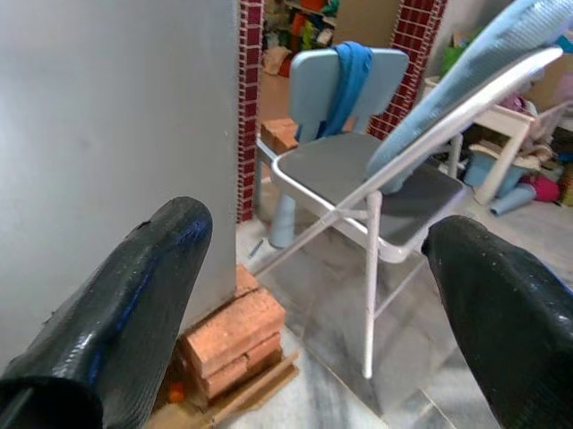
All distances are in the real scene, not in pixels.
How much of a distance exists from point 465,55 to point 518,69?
0.414 ft

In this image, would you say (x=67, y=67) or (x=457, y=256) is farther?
(x=67, y=67)

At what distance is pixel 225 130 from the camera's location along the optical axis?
527 millimetres

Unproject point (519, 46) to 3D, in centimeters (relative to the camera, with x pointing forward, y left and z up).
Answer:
(55.2, -35.9, 25.4)

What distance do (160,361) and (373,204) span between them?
59.2cm

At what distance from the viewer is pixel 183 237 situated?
0.269 feet

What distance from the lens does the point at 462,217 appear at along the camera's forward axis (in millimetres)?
94

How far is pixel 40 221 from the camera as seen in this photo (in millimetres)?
392

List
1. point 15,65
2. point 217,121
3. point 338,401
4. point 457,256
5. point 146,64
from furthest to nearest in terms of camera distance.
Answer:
point 338,401
point 217,121
point 146,64
point 15,65
point 457,256

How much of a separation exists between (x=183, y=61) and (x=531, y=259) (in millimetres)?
439

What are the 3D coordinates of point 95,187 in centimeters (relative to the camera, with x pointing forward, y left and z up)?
(42.0, 22.2, 2.8)

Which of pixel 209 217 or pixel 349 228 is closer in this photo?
pixel 209 217

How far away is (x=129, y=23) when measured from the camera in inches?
14.37

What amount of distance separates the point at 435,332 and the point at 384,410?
0.282 meters

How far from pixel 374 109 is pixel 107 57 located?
80.8cm

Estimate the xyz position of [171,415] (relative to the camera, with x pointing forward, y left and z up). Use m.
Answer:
(0.778, 0.248, -0.441)

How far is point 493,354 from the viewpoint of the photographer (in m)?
0.072

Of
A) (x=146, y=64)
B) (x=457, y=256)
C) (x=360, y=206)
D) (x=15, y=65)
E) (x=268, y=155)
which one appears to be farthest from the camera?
(x=268, y=155)

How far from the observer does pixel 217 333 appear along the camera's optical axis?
28.47 inches

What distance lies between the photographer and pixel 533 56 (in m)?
0.484

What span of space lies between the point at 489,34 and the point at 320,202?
16.06 inches

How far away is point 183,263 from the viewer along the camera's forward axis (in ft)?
0.271

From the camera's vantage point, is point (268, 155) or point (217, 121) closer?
point (217, 121)
